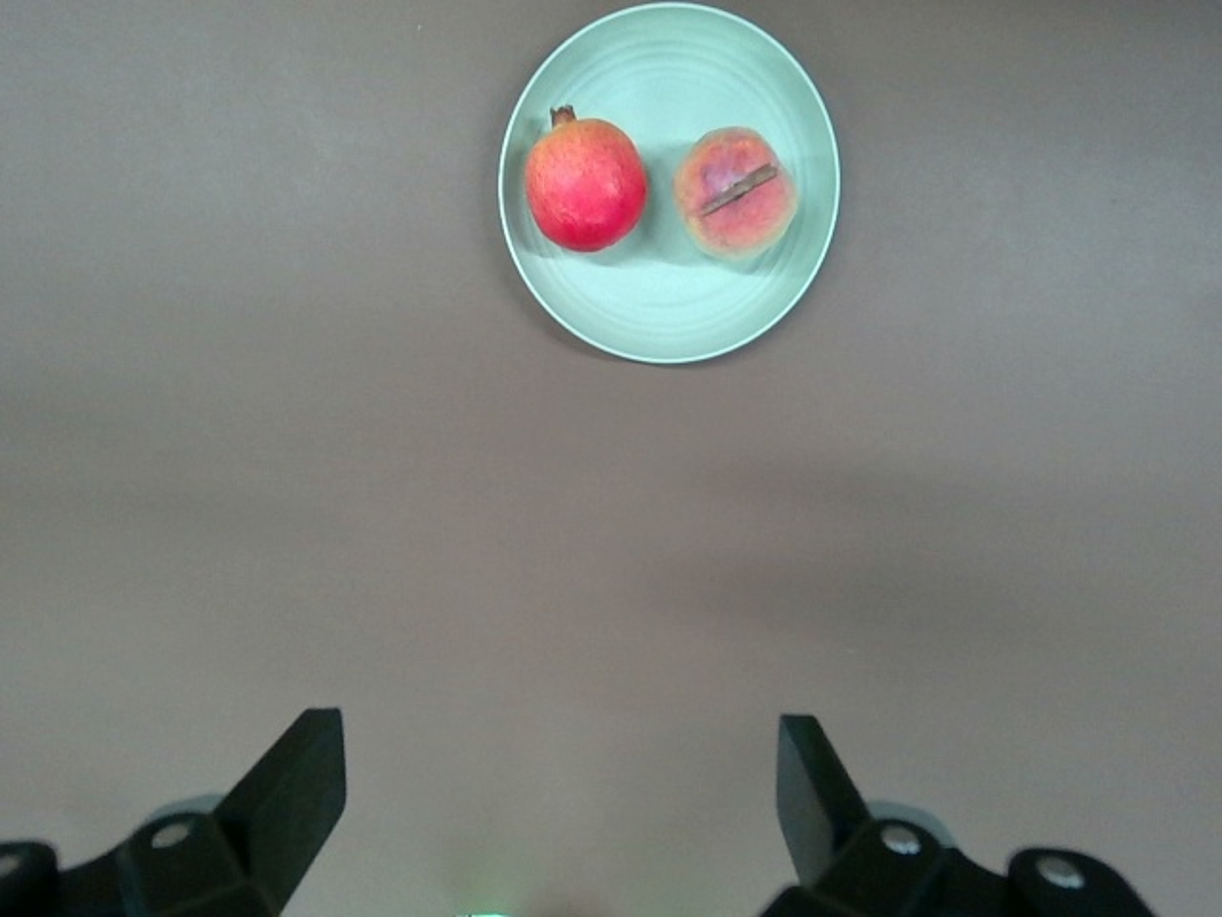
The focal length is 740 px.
1. Estimate the distance from the camera to the green plate. Use cm. Digits only.
48.8
2. Tell me if the fruit at (587, 190) is wider than 12 cm.
no
